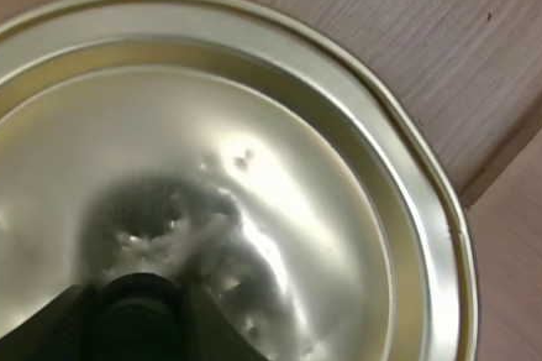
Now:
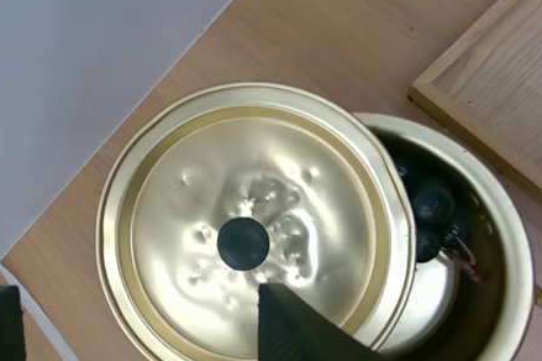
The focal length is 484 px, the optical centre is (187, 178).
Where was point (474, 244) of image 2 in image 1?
hidden
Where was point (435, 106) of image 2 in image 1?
hidden
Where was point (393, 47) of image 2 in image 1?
out of view
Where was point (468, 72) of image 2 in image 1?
out of view
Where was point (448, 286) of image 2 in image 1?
hidden
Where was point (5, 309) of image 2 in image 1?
on the gripper
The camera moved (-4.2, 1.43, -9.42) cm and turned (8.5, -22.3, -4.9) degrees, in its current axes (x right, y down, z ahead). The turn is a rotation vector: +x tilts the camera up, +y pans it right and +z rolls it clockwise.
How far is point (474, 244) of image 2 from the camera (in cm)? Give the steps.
Match in image 1: hidden, so can't triangulate
Depth by eye ~ 24.9 cm
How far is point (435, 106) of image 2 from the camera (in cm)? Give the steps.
Match in image 1: hidden, so can't triangulate
Depth by eye ~ 29.3 cm
